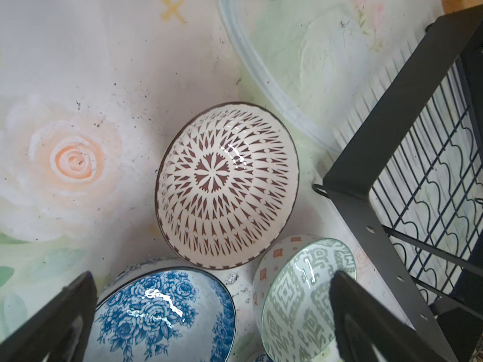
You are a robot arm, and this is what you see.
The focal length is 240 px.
If you stood in front of the camera looking at it, would the blue floral bowl at (164,322) be on your left?
A: no B: yes
=> A: no
Measuring sideways from the dish rack at (429,165), which edge of the frame, right or left, could a ruler reach only in the longest distance?
A: left B: right
=> A: left
Suppose you stand behind the camera facing the same way. Which shoulder, right or left, is the dish rack at (429,165) closer to?
A: right B: left
=> A: right
